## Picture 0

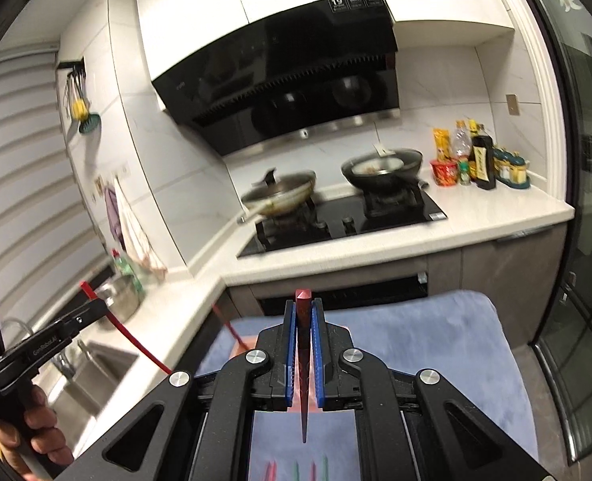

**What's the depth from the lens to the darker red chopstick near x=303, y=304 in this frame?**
10.9 centimetres

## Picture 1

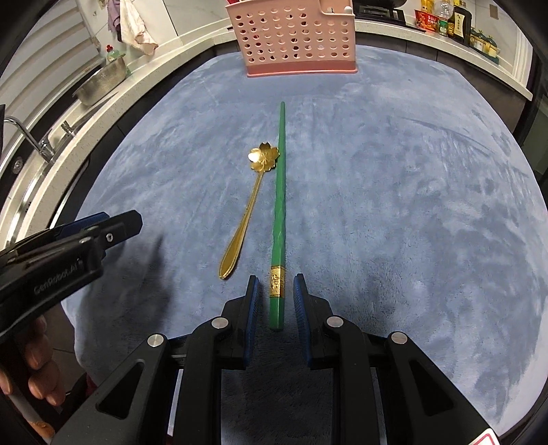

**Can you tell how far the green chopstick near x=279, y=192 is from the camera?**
15.9 centimetres

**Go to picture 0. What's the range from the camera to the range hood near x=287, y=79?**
78.8 centimetres

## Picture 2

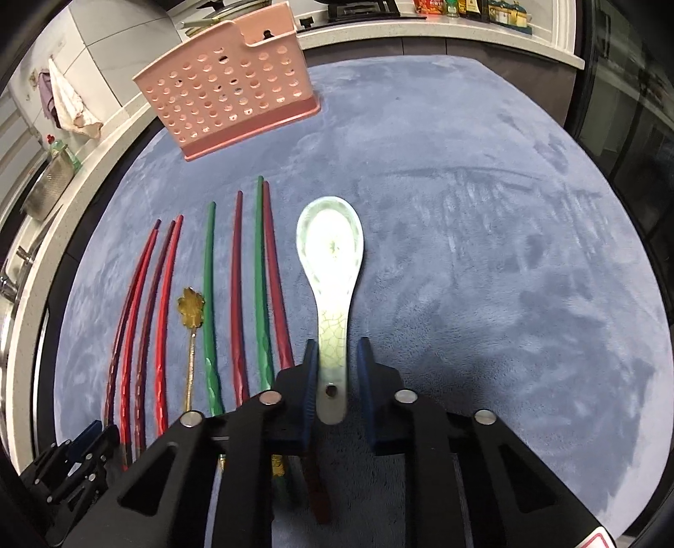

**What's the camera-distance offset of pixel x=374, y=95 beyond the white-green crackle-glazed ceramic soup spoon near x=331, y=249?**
10.6 centimetres

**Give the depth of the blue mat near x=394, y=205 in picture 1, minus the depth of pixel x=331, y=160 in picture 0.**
-100.8 centimetres

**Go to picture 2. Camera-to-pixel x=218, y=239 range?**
18.6 centimetres

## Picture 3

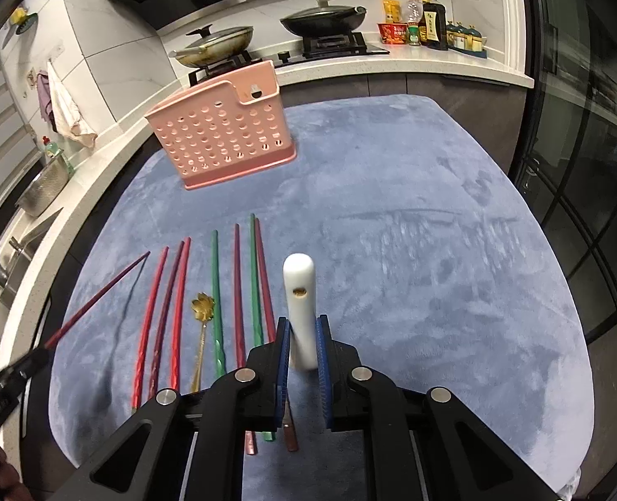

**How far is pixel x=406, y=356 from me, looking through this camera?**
17.1 centimetres

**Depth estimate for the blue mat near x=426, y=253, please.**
22.1 centimetres

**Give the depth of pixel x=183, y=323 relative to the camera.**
22.6 centimetres

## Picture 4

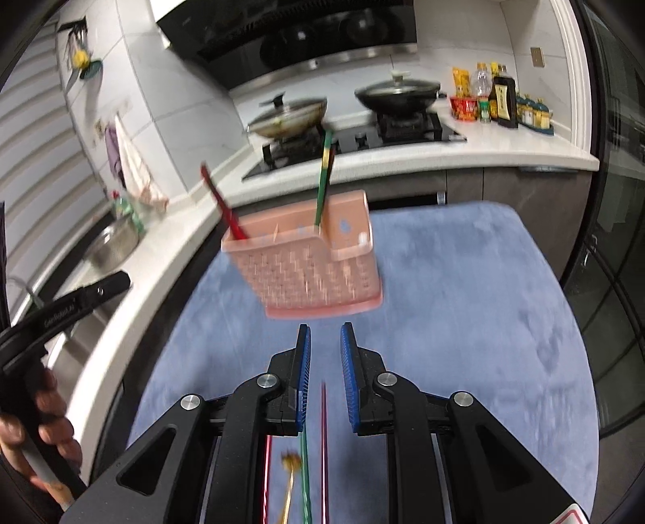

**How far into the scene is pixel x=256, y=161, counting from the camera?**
97.0 centimetres

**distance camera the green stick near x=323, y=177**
27.4 centimetres

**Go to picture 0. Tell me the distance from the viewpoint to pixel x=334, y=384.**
6.5 centimetres

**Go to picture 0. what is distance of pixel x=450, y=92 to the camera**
84.8 centimetres

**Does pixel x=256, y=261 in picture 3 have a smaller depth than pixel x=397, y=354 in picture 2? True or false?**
False

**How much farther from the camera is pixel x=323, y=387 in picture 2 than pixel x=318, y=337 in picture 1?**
4.3 centimetres

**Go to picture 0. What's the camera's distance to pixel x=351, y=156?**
111.8 centimetres

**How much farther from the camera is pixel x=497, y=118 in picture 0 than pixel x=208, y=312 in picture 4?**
36.6 centimetres

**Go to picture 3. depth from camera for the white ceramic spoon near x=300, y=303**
10.8 centimetres

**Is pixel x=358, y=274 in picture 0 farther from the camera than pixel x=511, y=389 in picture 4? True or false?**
True

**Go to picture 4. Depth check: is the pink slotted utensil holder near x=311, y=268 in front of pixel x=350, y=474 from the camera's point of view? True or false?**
False

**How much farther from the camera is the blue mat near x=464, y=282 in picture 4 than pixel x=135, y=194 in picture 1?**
12.1 centimetres

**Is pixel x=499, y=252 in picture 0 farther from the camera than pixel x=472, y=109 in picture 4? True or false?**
False

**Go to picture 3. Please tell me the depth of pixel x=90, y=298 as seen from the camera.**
28.0 centimetres

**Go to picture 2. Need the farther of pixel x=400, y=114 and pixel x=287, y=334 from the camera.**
Pixel x=400, y=114

